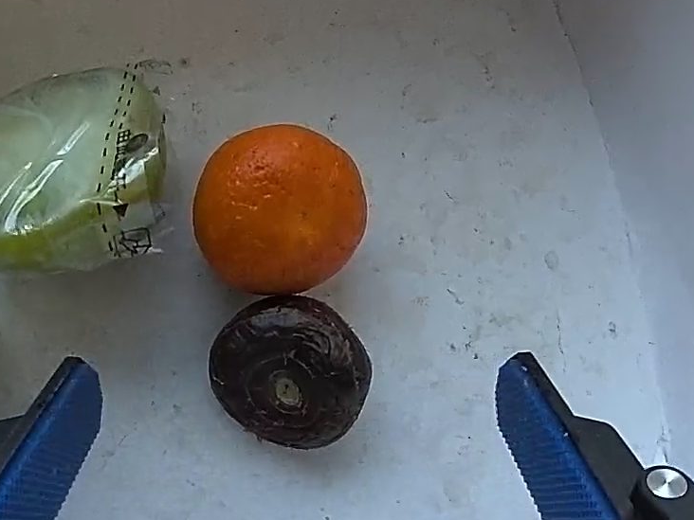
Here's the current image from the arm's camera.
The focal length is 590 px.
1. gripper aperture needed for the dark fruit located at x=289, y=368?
4.0 centimeters
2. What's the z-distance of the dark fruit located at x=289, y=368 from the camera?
13.8 centimeters or so.
